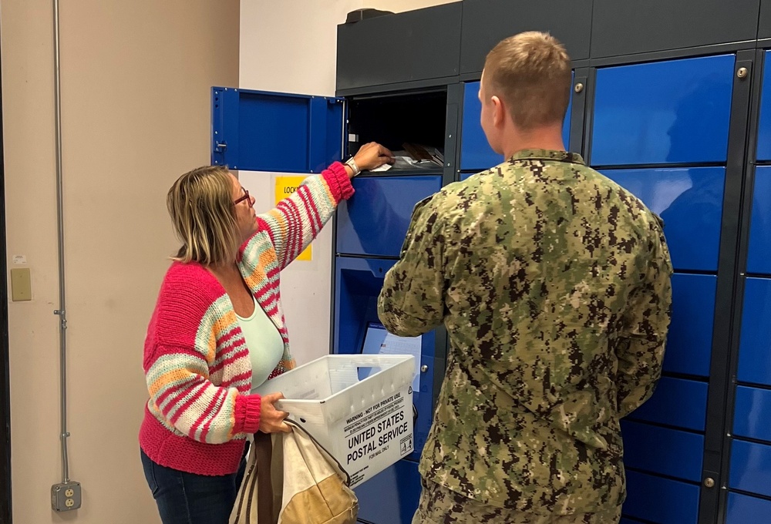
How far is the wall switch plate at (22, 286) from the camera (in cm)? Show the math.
Opposite edges: (20, 267), (22, 301)
Real span ≈ 14.1 cm
Span in the image = √((22 − 20)² + (301 − 267)²) = 34 px
Focal length ≈ 650 px
Distance from the camera = focal length × real span / span in the image = 650 × 14.1 / 34 = 269.6 cm
